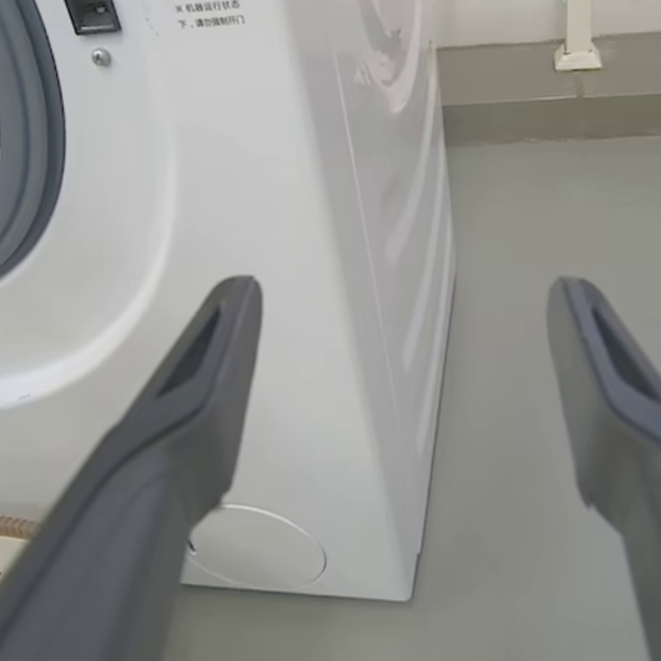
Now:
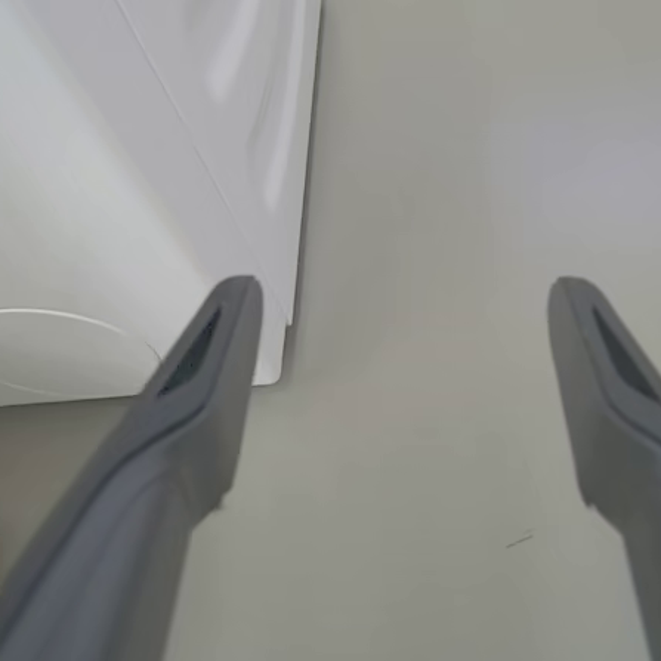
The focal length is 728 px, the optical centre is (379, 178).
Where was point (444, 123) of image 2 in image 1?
[550, 403]
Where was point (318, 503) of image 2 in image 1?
out of view
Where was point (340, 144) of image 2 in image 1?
[463, 407]
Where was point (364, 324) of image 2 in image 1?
[478, 566]
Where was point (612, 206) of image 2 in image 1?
out of view
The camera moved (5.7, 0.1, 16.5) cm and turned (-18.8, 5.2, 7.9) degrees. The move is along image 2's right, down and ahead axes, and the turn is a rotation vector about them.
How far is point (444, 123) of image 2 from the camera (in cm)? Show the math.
In image 1: (550, 403)
Lens distortion: small
Corrected for the turn = (550, 403) rotated by (18.8, -5.2, -7.9) degrees = (487, 137)
Parallax in x = 487 - 444 = 43 px
Pixels from centre = 487 - 379 = 108 px
Depth = (focal length × move right - pixels from centre × move ahead) / parallax = (728 × 5.7 - 108 × 16.5) / 43 = (4149.6 - 1782) / 43 = 2367.6 / 43 = 55.1 cm
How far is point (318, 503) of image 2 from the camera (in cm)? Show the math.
In image 1: out of view, so can't triangulate
Depth by eye ≈ 38.8 cm
